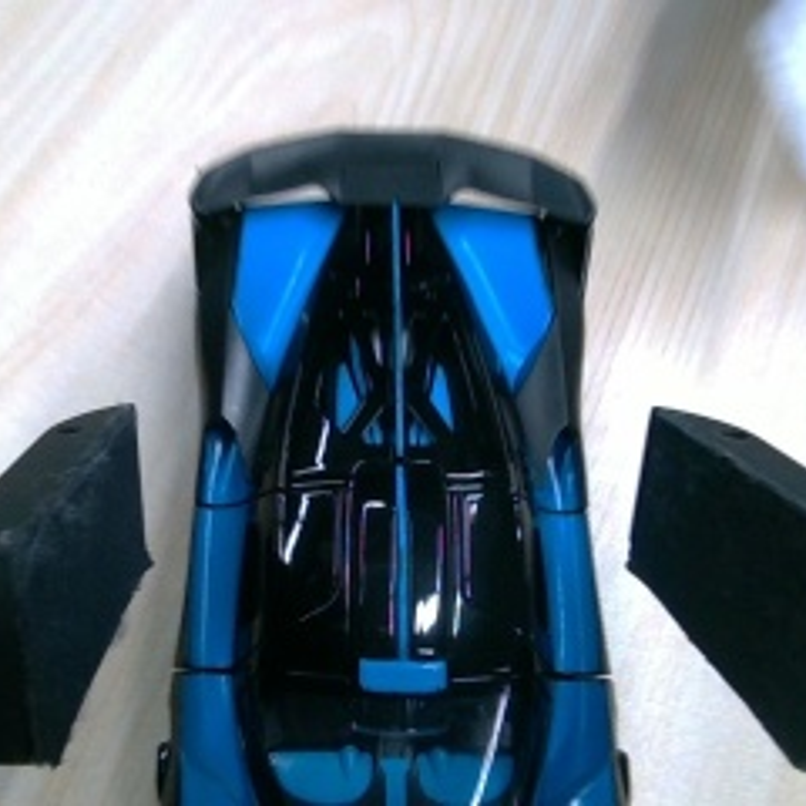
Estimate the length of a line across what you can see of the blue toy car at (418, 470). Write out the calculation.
Actual size: about 6.0 cm
Edge pixels: (199, 470), (582, 470)
Size in pixels = 582 - 199 = 383 px
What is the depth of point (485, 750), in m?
0.101
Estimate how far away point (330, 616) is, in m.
0.104
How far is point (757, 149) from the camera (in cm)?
16.9
